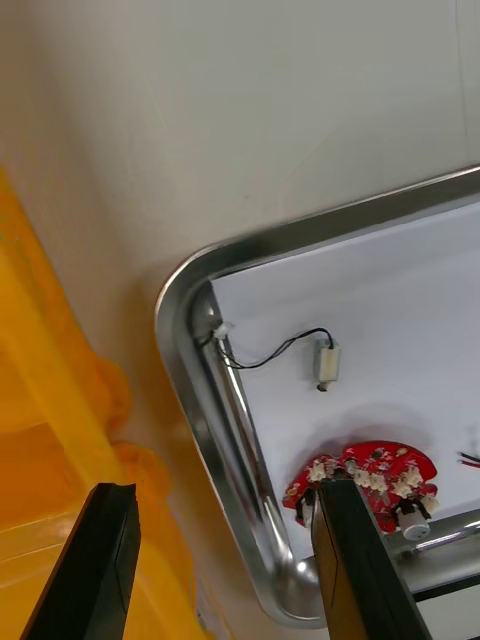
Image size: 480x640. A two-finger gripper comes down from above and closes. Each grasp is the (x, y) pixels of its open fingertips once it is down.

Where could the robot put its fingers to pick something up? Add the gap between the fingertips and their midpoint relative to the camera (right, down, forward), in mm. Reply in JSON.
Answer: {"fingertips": [[294, 363], [352, 361]], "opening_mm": 32, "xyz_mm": [51, 28, 214]}

